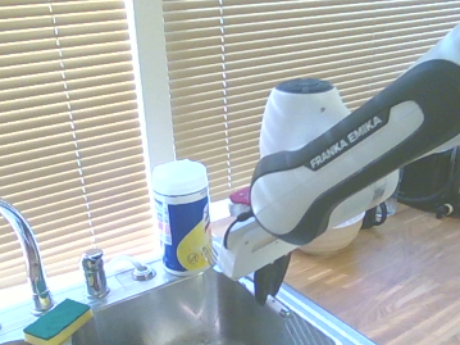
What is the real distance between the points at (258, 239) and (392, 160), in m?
0.266
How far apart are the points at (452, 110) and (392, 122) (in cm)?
4.7
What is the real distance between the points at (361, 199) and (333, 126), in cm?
9.3
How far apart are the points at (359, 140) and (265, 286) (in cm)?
37.5
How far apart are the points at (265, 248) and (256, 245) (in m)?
0.019
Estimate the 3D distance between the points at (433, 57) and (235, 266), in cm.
35.5
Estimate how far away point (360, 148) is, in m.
0.443
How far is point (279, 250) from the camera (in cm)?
71.2
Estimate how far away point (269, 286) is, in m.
0.757
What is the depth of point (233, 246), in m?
0.651
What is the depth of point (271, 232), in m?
0.676
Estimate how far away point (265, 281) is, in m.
0.758
